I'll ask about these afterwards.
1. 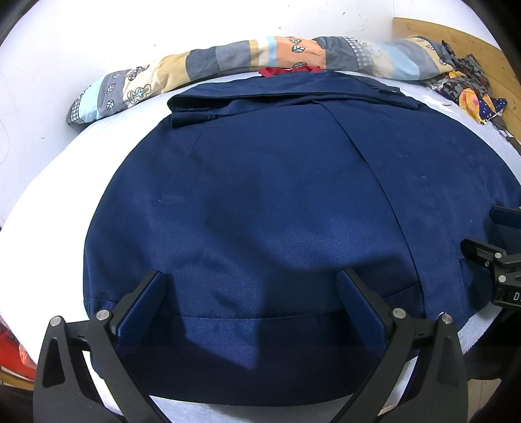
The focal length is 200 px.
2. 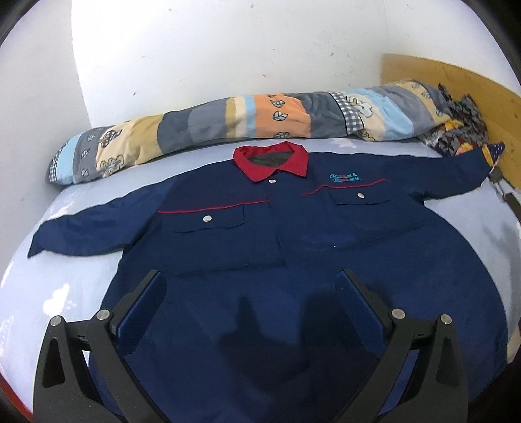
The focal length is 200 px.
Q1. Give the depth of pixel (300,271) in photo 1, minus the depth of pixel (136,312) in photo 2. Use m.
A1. 0.038

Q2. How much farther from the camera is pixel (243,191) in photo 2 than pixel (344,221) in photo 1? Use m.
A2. 0.244

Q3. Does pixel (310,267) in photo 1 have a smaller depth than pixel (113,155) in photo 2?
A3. yes

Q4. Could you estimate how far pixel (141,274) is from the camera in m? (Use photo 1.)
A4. 0.114

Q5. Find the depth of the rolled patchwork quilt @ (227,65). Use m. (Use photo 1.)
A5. 0.531

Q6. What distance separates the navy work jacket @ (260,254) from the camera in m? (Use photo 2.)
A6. 0.260

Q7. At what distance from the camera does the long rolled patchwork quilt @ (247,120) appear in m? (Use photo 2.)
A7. 0.539

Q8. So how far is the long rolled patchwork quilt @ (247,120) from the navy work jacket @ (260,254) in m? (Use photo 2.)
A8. 0.425

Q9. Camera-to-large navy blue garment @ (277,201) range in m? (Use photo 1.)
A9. 0.144

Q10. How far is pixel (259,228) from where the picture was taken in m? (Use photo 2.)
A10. 0.292

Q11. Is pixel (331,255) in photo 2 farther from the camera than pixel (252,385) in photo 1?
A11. yes

